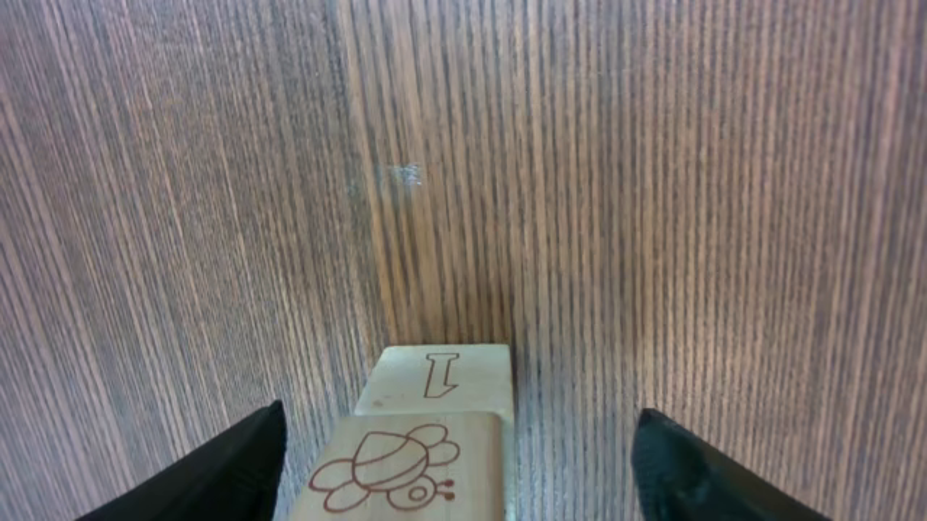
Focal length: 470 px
tool tip to the small pale wooden cube near column 410, row 465, distance please
In millimeters, please. Leave out the unit.
24

